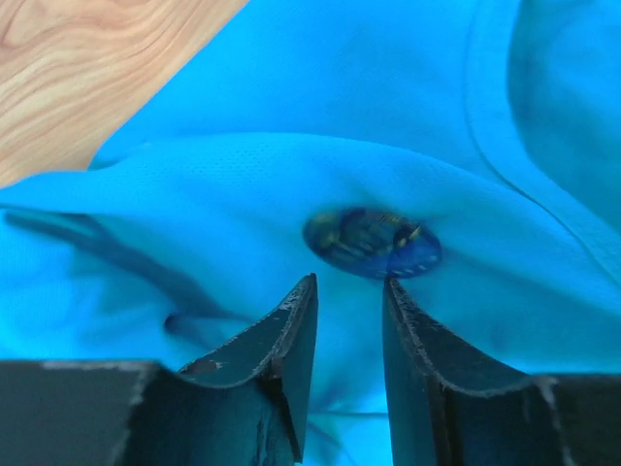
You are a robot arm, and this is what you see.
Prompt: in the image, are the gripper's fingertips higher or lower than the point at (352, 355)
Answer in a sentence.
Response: The gripper's fingertips are higher in the image.

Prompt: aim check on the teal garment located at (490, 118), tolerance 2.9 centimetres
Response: No

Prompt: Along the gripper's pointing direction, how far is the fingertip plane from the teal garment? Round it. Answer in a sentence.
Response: The along-axis distance from the fingertips to the teal garment works out to 5 centimetres.

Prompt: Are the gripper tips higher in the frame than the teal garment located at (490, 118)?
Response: No.

